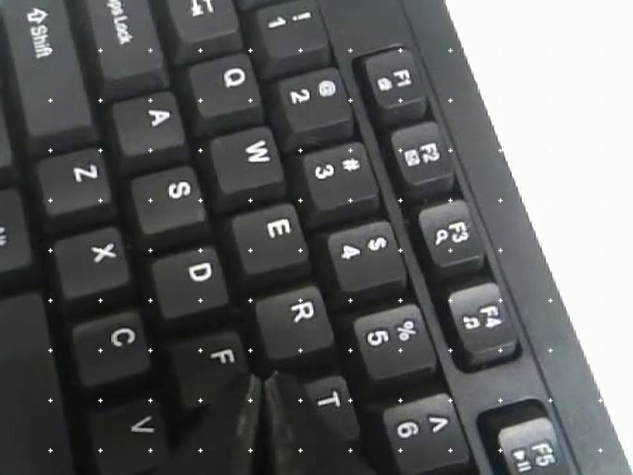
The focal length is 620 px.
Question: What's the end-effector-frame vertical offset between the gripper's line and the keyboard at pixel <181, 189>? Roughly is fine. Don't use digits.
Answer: forty-five millimetres up

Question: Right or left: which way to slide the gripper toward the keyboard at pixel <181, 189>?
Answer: left

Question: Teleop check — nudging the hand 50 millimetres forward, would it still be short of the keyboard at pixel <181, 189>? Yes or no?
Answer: no

